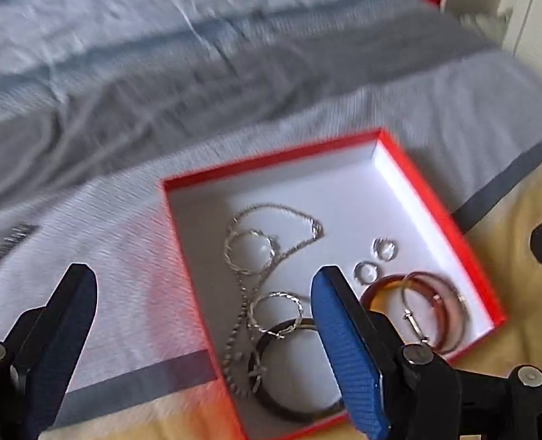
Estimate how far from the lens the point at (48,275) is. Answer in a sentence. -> The camera is separated from the point at (48,275) by 289 mm.
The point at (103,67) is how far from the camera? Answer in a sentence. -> The point at (103,67) appears at a camera distance of 472 mm.
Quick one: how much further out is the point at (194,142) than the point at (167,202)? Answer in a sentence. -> The extra depth of the point at (194,142) over the point at (167,202) is 94 mm.
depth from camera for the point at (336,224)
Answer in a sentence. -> The point at (336,224) appears at a camera distance of 348 mm.
